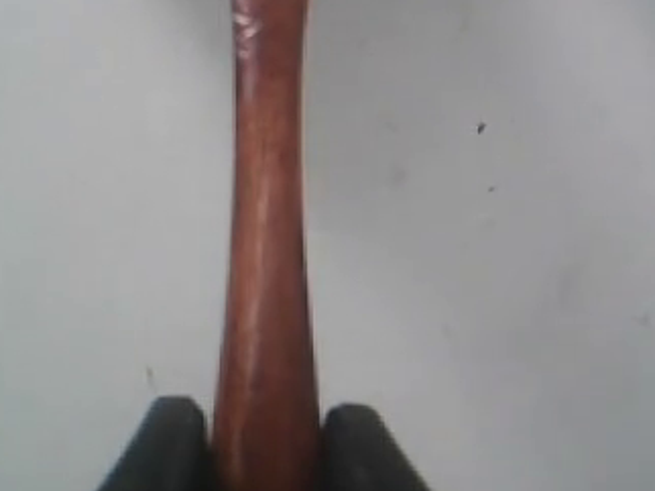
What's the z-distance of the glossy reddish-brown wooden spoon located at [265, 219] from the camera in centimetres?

10.8 cm

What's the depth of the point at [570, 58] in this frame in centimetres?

28.1 cm

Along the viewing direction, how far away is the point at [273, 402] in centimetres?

10.2 cm

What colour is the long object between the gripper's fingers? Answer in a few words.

Reddish brown

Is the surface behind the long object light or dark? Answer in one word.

Light

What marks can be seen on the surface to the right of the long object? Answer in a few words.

Small dark specks and faint smudges

